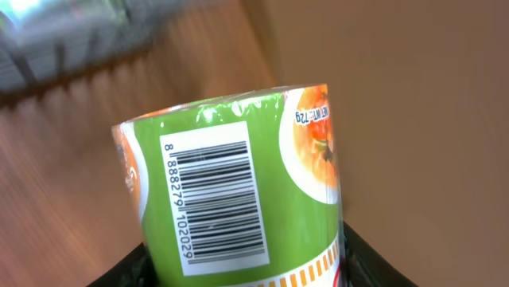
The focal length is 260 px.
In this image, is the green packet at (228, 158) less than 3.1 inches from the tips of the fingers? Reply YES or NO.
YES.
